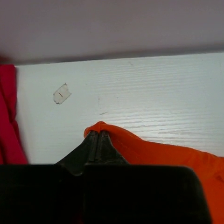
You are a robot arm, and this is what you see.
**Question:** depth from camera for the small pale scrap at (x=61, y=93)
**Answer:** 27 cm

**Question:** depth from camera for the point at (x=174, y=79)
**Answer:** 26 cm

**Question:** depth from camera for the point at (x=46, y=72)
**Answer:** 28 cm

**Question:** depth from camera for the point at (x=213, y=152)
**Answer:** 23 cm

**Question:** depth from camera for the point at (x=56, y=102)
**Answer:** 27 cm

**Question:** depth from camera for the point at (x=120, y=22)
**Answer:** 20 cm

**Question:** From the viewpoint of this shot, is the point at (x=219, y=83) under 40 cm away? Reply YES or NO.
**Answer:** YES

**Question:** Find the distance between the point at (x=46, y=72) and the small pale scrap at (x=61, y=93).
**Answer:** 4 cm

